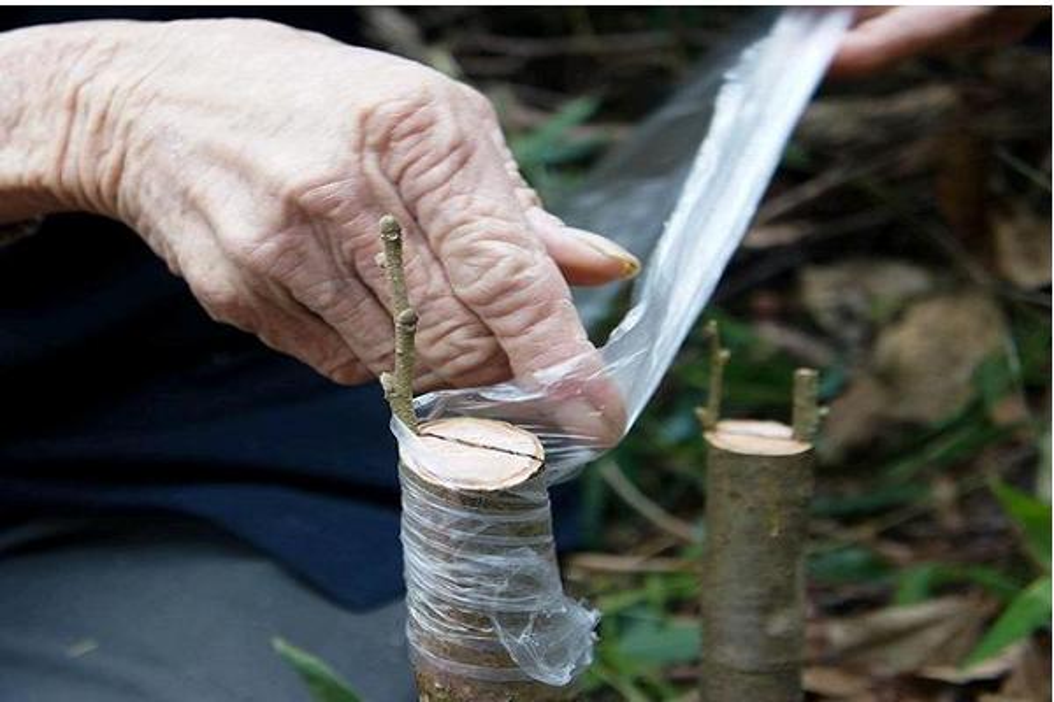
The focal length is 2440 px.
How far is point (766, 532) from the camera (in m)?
0.629
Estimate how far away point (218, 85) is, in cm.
59.3
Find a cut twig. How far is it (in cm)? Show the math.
Location: (401, 325)
Opposite edges: (392, 216), (411, 430)
Apparent span = sqrt((411 - 392)**2 + (430 - 216)**2) = 215 px
Real span ~ 4.6 cm
Distance from the camera = focal length * real span / apparent span = 2440 * 4.6 / 215 = 52.2 cm
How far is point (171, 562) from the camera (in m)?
0.680
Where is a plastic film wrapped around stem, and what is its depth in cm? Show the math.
Location: (598, 393)
Opposite edges: (434, 667), (814, 9)
Apparent span = sqrt((814 - 434)**2 + (667 - 9)**2) = 760 px
Real span ~ 18.1 cm
Distance from the camera = focal length * real span / apparent span = 2440 * 18.1 / 760 = 58.1 cm
